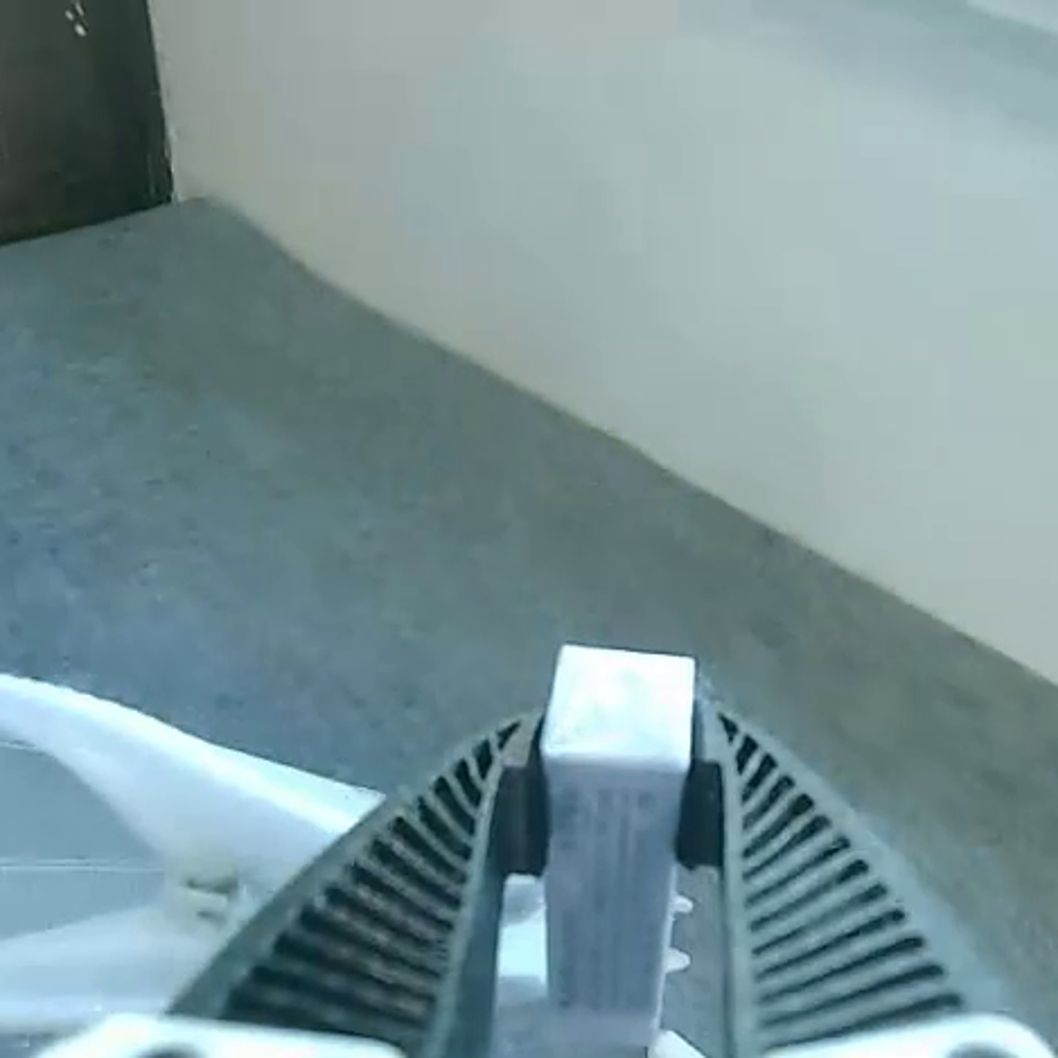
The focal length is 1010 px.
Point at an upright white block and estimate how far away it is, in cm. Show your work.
Pixel: (614, 790)
Opposite edges: (550, 838), (675, 853)
Apparent span = √((675 - 550)² + (853 - 838)²) = 126 px
Real span ≈ 1.6 cm
Distance = focal length × real span / apparent span = 1010 × 1.6 / 126 = 12.8 cm
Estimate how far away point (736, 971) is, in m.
0.087
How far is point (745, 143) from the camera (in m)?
0.427
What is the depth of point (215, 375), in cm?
51.9
